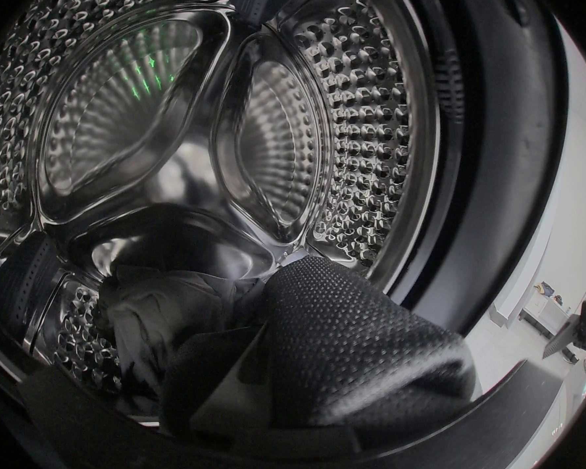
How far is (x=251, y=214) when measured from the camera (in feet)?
0.868

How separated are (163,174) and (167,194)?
0.084 feet

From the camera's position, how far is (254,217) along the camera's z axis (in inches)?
10.67

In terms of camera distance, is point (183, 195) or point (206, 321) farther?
point (183, 195)

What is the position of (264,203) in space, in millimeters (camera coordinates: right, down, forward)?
(-49, -54, 288)

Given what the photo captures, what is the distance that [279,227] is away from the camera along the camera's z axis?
329 mm

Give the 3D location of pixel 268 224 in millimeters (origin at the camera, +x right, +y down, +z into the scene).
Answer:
(-44, -18, 306)

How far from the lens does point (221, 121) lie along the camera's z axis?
17.4 centimetres

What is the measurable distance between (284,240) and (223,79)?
0.940 ft

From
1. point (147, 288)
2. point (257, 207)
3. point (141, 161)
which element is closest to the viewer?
point (147, 288)

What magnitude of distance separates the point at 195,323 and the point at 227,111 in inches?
9.39

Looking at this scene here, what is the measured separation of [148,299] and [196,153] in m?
0.167

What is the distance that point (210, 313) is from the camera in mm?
146

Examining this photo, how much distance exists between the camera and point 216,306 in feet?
0.503

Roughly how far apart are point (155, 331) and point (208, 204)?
16.0 centimetres

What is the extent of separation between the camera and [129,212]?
0.521ft

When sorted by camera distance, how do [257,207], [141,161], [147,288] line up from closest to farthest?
[147,288], [141,161], [257,207]

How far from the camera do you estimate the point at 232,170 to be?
0.216 metres

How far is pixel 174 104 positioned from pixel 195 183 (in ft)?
0.330

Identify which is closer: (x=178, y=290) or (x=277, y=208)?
(x=178, y=290)

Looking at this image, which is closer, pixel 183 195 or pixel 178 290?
pixel 178 290

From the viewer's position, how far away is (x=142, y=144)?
0.136 m

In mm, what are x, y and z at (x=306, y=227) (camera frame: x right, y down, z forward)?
(30, -14, 362)
